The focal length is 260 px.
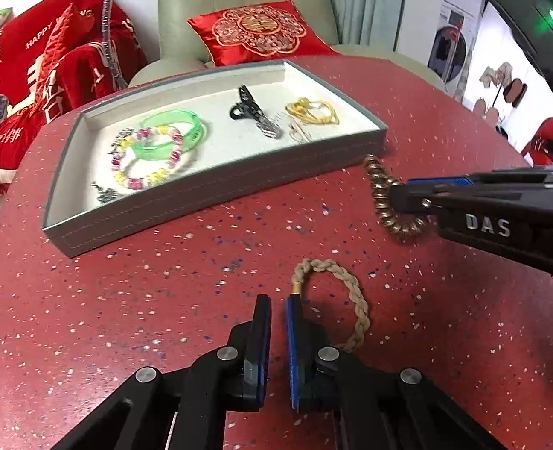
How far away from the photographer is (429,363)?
0.396 ft

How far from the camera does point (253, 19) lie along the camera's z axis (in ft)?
2.233

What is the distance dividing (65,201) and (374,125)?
28.4 centimetres

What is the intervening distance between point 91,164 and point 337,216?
0.252 m

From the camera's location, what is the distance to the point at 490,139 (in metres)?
0.305

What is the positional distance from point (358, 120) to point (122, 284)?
0.249 m

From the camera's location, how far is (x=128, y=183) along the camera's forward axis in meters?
0.194

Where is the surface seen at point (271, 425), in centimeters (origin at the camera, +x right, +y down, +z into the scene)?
(-0.3, 9.9, 10.3)

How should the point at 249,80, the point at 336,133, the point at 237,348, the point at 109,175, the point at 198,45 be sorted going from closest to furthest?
the point at 237,348
the point at 109,175
the point at 336,133
the point at 249,80
the point at 198,45

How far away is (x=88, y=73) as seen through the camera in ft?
1.638

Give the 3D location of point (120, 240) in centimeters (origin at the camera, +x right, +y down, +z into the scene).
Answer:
(-11.5, 1.0, 16.9)

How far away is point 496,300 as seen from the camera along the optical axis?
0.144 meters

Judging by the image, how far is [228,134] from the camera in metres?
0.245

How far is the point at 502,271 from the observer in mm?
160

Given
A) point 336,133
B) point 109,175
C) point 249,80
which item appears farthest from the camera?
point 249,80

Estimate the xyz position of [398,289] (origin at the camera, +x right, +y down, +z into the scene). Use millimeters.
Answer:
(78, 41, 152)

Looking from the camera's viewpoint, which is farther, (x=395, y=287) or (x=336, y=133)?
(x=336, y=133)

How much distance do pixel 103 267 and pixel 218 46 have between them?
779 millimetres

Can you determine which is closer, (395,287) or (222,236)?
(395,287)

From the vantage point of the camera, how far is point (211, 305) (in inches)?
5.66

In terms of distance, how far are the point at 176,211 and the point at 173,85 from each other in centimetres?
21.0

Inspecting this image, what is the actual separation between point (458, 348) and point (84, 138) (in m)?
0.409

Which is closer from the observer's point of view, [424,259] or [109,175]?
[424,259]
